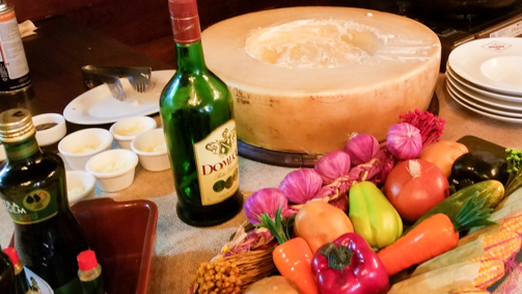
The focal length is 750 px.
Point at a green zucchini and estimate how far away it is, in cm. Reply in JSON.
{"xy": [465, 194], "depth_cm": 96.0}
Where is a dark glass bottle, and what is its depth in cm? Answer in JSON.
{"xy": [198, 128], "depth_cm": 97.6}
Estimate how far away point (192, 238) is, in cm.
102.4
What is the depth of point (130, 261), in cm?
95.2
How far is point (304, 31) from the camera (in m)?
1.297
